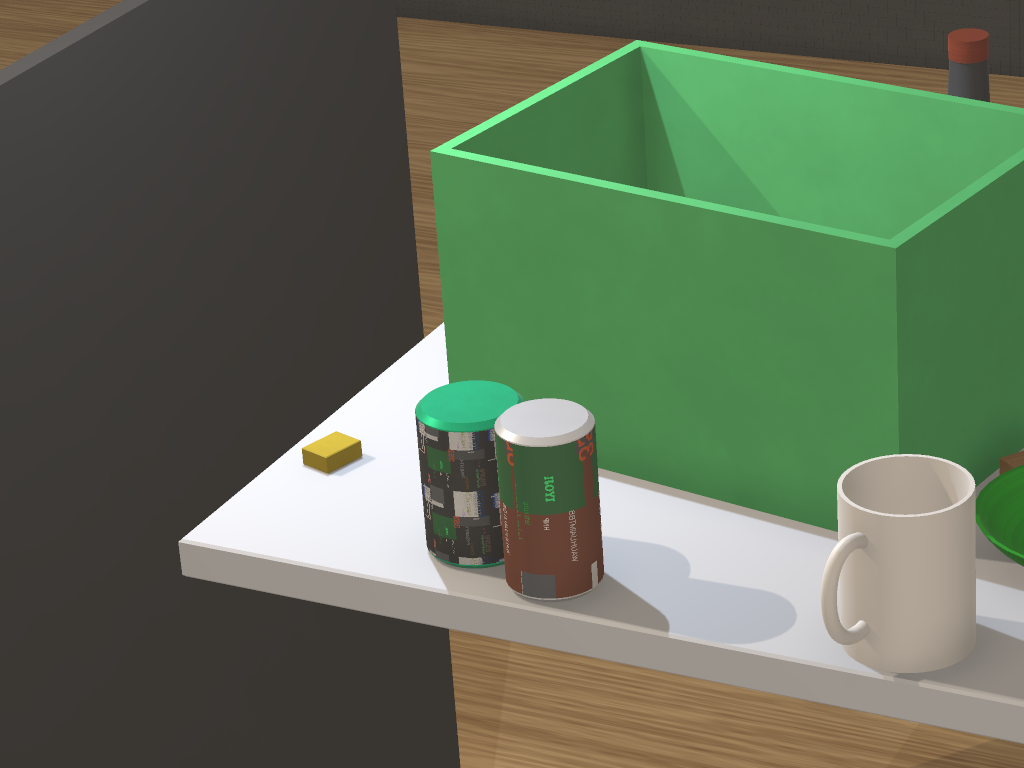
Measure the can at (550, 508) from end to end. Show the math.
Physical size ~ 13.4 cm
Edge pixels: (542, 399), (557, 601)
Size in the image = sqrt((557 - 542)**2 + (601 - 399)**2) = 203 px
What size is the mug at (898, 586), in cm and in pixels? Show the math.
Physical size ~ 13.9 cm
Edge pixels: (898, 454), (898, 672)
Size in the image = 672 - 454 = 218 px
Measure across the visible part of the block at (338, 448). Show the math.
Physical size ~ 4.1 cm
Edge pixels: (307, 464), (357, 439)
Size in the image = sqrt((357 - 307)**2 + (464 - 439)**2) = 56 px
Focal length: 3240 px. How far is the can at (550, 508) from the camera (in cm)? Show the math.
Distance from the camera = focal length * physical size / size in the image = 3240 * 13.4 / 203 = 213.9 cm
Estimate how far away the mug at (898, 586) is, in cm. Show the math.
Distance from the camera = focal length * physical size / size in the image = 3240 * 13.9 / 218 = 206.6 cm
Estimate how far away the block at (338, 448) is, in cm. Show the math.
Distance from the camera = focal length * physical size / size in the image = 3240 * 4.1 / 56 = 237.2 cm
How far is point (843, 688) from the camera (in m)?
2.053
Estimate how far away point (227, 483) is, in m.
2.815
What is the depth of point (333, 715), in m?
3.048
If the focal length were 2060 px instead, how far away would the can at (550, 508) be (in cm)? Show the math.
Distance from the camera = focal length * physical size / size in the image = 2060 * 13.4 / 203 = 136.0 cm
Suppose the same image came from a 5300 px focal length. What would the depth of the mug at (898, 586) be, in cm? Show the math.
Distance from the camera = focal length * physical size / size in the image = 5300 * 13.9 / 218 = 337.9 cm
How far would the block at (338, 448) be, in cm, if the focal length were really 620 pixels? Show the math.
Distance from the camera = focal length * physical size / size in the image = 620 * 4.1 / 56 = 45.4 cm
